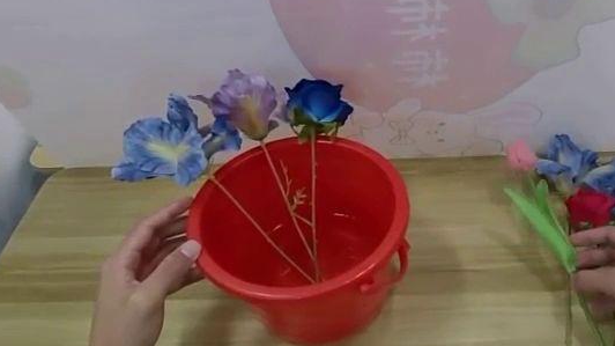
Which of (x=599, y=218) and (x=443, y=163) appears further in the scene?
(x=443, y=163)

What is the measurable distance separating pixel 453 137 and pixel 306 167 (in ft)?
0.731

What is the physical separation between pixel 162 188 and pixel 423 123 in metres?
0.346

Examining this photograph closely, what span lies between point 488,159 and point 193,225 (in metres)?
0.398

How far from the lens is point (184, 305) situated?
0.637m

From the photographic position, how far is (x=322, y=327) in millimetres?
578

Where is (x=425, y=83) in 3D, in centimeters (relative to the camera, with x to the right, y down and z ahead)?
(13.0, -11.0, 60.5)

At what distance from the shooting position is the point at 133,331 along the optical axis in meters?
0.462

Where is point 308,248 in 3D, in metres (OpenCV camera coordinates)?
(0.003, 0.082, 0.568)

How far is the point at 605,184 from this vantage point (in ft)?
2.063

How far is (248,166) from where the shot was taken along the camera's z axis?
557 mm

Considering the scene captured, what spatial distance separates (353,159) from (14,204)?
1.802ft

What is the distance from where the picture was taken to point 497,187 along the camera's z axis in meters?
0.682

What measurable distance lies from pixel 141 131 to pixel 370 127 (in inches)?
10.95

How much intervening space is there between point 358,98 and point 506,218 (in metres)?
0.235

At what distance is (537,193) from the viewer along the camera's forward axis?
593 millimetres

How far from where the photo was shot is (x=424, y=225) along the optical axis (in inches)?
25.86

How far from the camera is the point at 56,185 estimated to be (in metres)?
0.791

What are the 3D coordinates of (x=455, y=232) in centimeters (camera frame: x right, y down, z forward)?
(17.1, 7.7, 64.3)
